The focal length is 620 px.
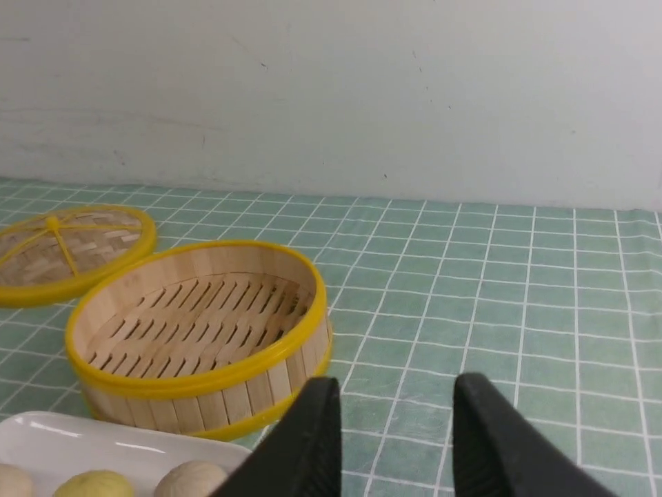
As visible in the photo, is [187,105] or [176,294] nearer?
[176,294]

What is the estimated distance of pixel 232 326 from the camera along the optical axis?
593mm

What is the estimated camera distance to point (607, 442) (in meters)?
0.455

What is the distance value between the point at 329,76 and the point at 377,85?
0.063 meters

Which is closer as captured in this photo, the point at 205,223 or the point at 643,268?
the point at 643,268

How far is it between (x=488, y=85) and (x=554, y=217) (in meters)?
0.187

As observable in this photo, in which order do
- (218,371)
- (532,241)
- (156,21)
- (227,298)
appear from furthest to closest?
1. (156,21)
2. (532,241)
3. (227,298)
4. (218,371)

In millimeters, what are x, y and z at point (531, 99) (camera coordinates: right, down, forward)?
(237, -177, 735)

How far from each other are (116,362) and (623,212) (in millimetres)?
616

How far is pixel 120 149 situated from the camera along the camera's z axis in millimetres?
952

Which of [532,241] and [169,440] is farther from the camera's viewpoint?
[532,241]

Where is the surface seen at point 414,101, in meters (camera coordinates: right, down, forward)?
(0.104, -0.183, 0.778)

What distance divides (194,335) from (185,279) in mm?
104

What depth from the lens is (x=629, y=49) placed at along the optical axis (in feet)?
2.214

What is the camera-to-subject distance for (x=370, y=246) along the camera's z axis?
0.765 meters

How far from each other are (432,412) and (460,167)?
0.399 metres

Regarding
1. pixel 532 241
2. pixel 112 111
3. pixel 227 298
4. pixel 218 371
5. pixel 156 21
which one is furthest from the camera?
pixel 112 111

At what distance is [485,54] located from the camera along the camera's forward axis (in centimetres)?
72.1

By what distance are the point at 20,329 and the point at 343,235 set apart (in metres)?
0.379

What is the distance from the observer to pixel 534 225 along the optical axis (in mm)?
772

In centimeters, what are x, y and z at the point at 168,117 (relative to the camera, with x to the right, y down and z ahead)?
(-22.8, -18.5, 89.5)

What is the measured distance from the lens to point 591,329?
1.892 feet

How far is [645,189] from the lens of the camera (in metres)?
0.758
